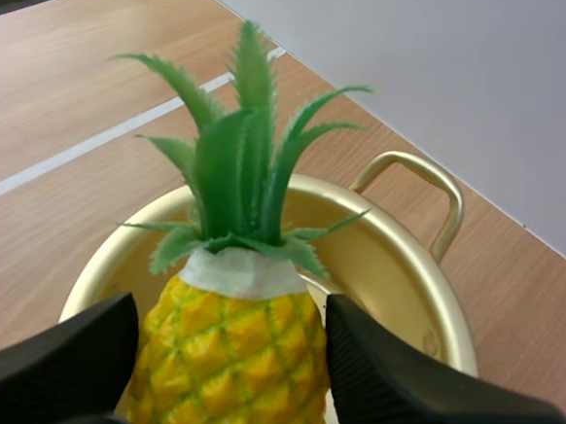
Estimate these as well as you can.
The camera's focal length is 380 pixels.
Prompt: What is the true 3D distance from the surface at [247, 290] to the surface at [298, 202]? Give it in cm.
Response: around 9.9 cm

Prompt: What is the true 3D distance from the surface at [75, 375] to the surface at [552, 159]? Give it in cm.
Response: around 26.8 cm

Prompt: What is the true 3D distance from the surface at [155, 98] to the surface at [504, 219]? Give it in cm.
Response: around 29.8 cm

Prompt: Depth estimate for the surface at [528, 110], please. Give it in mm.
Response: around 227 mm

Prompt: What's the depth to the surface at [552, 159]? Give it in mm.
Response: around 232 mm

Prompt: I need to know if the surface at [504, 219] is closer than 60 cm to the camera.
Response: yes

